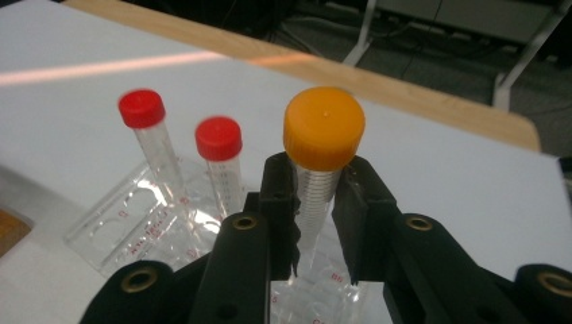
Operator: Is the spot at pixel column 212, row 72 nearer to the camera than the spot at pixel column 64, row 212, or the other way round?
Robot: the spot at pixel column 64, row 212
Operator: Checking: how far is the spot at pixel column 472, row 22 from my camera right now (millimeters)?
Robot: 1363 mm
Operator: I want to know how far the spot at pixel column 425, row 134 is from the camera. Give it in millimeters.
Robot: 327 mm
